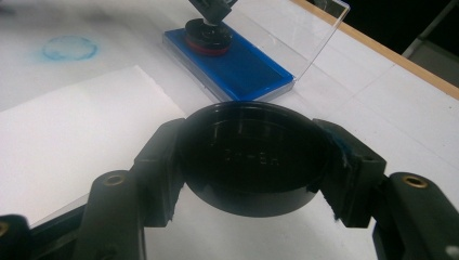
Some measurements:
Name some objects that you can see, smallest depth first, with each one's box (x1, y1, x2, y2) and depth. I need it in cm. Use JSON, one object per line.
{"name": "white paper sheet", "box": [0, 66, 184, 223], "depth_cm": 17.0}
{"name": "blue ink pad", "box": [42, 36, 97, 61], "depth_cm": 24.1}
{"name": "blue ink pad", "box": [163, 28, 294, 101], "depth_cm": 24.8}

